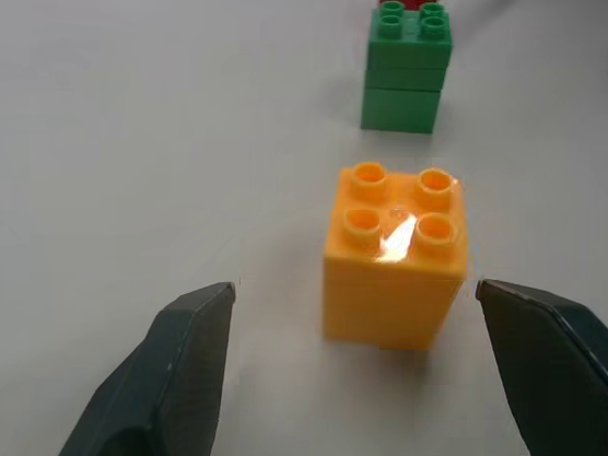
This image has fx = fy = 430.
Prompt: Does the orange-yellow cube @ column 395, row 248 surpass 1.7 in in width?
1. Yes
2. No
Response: 2

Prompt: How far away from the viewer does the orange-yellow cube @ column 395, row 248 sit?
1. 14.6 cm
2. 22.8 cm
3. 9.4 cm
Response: 3

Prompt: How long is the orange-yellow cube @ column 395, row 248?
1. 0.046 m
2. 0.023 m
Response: 1

